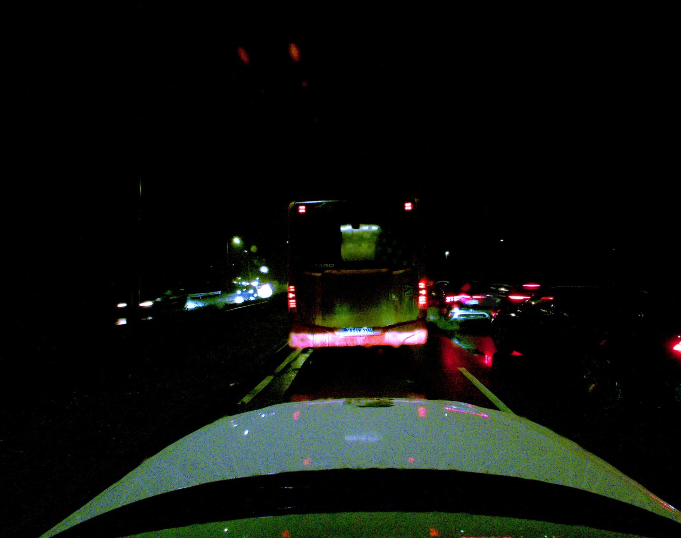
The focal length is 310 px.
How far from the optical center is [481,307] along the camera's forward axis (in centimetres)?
962

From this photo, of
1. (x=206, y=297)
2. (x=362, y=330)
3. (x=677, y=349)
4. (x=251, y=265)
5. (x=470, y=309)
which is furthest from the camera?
(x=251, y=265)

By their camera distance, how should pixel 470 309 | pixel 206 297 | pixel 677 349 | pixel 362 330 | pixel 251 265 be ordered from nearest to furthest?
pixel 677 349 < pixel 362 330 < pixel 470 309 < pixel 206 297 < pixel 251 265

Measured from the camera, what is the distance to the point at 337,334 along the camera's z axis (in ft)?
18.0

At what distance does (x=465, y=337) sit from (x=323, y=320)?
4533 millimetres

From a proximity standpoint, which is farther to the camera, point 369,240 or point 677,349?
point 369,240

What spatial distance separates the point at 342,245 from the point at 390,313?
147 centimetres

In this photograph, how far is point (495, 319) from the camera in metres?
6.59

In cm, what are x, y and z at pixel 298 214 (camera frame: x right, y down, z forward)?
(-75, -97, 567)

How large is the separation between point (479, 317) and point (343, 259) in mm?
6309

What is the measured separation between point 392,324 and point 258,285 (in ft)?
169

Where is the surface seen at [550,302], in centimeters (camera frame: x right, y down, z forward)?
(339, 52, 471)

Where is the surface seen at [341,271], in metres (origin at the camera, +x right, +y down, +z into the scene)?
(0.02, 0.04, 5.51)

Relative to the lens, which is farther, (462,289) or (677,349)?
(462,289)

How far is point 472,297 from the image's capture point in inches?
382

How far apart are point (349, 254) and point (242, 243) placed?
64.3m

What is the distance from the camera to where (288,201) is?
570 centimetres

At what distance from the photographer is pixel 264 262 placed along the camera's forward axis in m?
63.0

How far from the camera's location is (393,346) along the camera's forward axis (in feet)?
17.4

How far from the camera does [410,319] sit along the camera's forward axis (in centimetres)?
540

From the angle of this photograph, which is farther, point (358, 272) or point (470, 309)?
point (470, 309)

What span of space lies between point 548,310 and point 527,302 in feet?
3.12

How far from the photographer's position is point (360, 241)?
5486 mm
